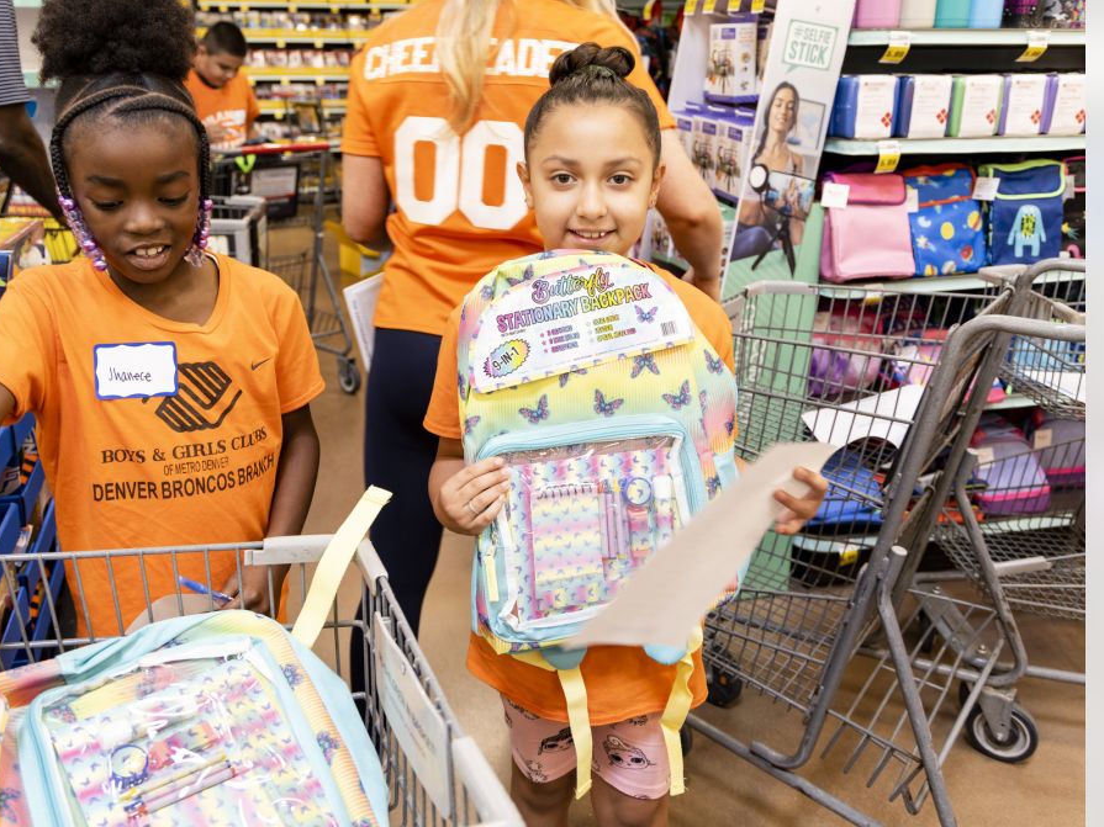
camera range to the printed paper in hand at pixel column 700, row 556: 37 inches
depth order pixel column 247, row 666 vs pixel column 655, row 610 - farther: pixel column 247, row 666
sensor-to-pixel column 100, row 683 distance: 48 inches
